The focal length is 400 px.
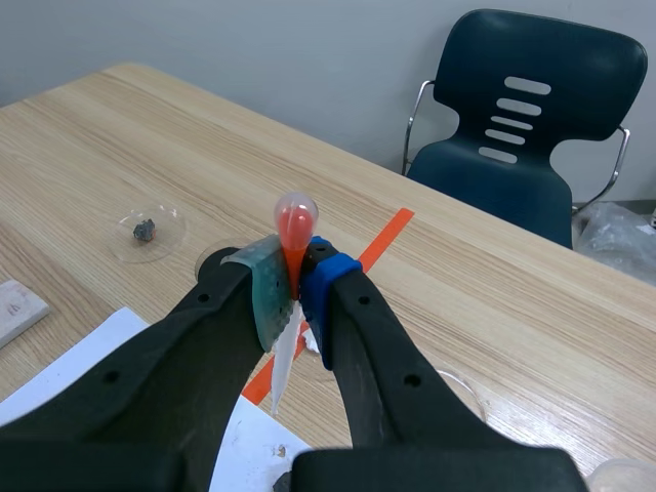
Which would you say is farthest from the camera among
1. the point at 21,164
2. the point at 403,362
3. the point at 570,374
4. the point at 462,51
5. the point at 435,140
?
the point at 435,140

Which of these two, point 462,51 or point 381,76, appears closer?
point 462,51

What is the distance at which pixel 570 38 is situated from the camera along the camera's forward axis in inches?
35.07

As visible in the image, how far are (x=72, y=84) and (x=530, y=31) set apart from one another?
970 mm

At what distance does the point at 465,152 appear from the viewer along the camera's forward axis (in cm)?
115.8

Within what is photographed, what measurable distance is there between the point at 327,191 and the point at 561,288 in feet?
1.063

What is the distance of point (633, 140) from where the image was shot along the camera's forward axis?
1.392 meters

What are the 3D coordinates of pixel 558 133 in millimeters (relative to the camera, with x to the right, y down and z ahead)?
(575, -285, 1022)

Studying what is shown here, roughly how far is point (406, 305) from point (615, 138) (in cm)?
130.1

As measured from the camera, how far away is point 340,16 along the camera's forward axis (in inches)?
38.71

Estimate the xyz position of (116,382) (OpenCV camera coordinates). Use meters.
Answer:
(-0.034, 0.022, 0.062)

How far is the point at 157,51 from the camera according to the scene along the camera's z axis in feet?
3.363

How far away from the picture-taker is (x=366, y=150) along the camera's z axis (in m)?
1.294

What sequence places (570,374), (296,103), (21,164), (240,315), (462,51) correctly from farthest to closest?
(296,103) → (462,51) → (21,164) → (570,374) → (240,315)

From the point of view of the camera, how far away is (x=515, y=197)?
1050mm

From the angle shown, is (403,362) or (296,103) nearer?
(403,362)

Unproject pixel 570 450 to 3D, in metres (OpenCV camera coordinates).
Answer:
(0.213, 0.186, 0.358)

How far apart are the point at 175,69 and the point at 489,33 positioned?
2.627 feet

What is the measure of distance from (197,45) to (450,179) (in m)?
0.748

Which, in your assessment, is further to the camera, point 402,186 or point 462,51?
point 462,51

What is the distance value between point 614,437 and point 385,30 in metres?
0.975

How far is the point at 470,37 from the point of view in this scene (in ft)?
3.097

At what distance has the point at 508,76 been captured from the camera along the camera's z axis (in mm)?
970
